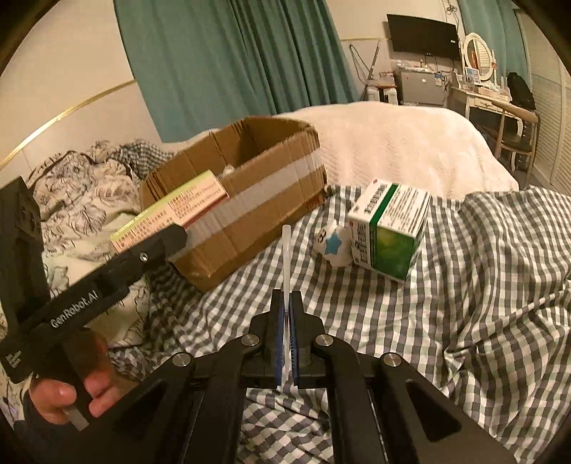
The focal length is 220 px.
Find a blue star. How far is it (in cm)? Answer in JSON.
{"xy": [332, 243], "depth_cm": 27.3}
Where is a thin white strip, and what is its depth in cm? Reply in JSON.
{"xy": [231, 210], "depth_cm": 26.6}
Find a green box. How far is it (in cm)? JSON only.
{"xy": [387, 218], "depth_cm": 20.2}
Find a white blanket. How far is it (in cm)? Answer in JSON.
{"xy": [431, 149], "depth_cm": 40.5}
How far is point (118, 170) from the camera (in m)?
0.54
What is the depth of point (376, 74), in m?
1.60
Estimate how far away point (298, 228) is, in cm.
35.0
